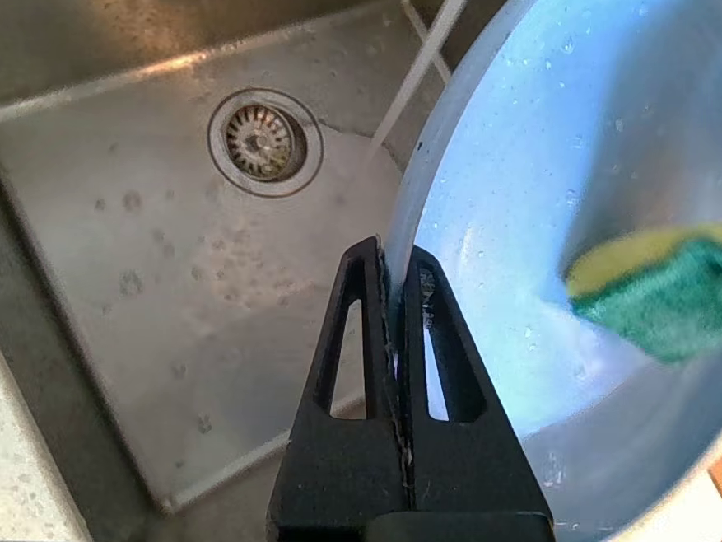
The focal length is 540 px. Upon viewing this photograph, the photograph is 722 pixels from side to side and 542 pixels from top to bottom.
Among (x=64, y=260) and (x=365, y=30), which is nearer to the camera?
(x=64, y=260)

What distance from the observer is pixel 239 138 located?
1.681ft

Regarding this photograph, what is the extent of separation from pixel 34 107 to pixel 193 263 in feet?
0.611

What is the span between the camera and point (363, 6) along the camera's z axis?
59.1 cm

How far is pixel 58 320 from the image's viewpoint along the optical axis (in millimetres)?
421

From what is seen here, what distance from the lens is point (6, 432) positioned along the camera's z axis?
23.5 cm

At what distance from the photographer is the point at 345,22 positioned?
58.0 cm

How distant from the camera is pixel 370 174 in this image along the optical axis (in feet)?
1.861

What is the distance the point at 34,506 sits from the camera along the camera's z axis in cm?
22.8

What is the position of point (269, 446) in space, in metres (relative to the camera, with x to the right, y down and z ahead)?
(-0.082, 0.157, 0.468)

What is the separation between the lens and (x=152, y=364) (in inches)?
17.69

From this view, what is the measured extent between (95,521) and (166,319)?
8.69 inches

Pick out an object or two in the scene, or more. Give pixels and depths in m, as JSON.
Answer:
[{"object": "sink", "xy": [132, 249], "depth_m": 0.453}, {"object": "drain", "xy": [263, 141], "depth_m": 0.522}]

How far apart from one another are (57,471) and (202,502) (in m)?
0.216

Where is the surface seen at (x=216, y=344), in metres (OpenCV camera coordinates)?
(-0.130, 0.067, 0.474)

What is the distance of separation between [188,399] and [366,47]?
0.412 meters
